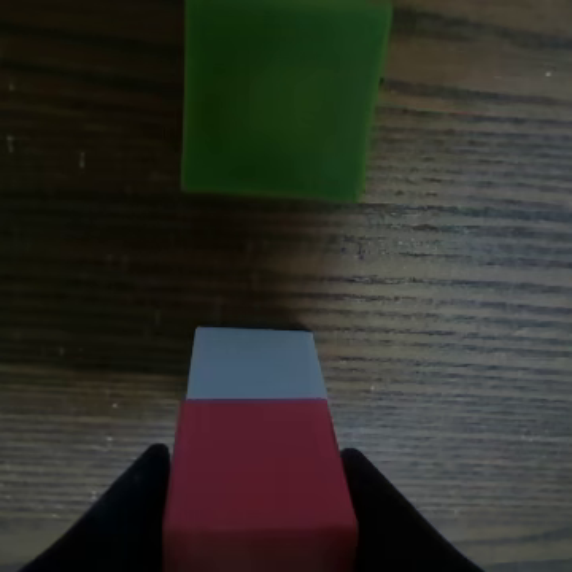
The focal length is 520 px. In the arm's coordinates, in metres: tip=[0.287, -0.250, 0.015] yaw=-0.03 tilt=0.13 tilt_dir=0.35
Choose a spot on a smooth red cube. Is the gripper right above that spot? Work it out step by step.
Smooth red cube: pixel (259, 461)
Spot straight below the gripper: (248, 395)
Offset right in the image ~ 0.000 m
Offset up in the image ~ 0.018 m, after correcting for the viewing angle (in raw pixels, the point is below the landing spot)
Image right, in the arm's axes = (cos(yaw), sin(yaw)) = (cos(-0.03), sin(-0.03)) = (1.000, -0.030)
Image up, in the arm's axes = (-sin(yaw), cos(yaw)) = (0.030, 1.000)
Move = offset right * image right + offset up * image up = 0.000 * (1.000, -0.030) + 0.018 * (0.030, 1.000) = (0.001, 0.018) m
Target = tip + move = (0.287, -0.250) + (0.001, 0.018) = (0.288, -0.232) m
Length of the move = sqrt(0.001**2 + 0.018**2) = 0.018 m
Lined up (within 0.02 m)? 0.018 < 0.02, so yes
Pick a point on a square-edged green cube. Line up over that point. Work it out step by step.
Square-edged green cube: pixel (280, 96)
Spot straight below the gripper: (248, 395)
Offset right in the image ~ 0.004 m
Offset up in the image ~ 0.067 m
Image right, in the arm's axes = (cos(yaw), sin(yaw)) = (cos(-0.03), sin(-0.03)) = (1.000, -0.030)
Image up, in the arm's axes = (-sin(yaw), cos(yaw)) = (0.030, 1.000)
Move = offset right * image right + offset up * image up = 0.004 * (1.000, -0.030) + 0.067 * (0.030, 1.000) = (0.006, 0.067) m
Target = tip + move = (0.287, -0.250) + (0.006, 0.067) = (0.293, -0.183) m
Length of the move = sqrt(0.006**2 + 0.067**2) = 0.067 m
Lined up already (within 0.02 m)? 0.067 >= 0.02, so no
